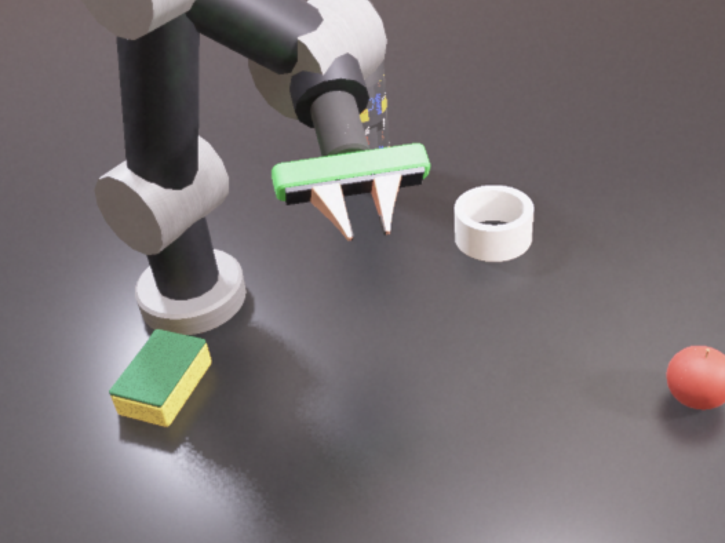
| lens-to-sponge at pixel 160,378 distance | 89 centimetres |
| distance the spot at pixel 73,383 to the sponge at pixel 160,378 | 13 centimetres |
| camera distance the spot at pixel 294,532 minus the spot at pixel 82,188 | -49 centimetres |
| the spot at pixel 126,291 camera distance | 107 centimetres |
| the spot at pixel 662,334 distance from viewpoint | 94 centimetres |
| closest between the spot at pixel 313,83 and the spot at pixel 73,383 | the spot at pixel 313,83 |
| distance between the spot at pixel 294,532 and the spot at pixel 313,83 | 43 centimetres |
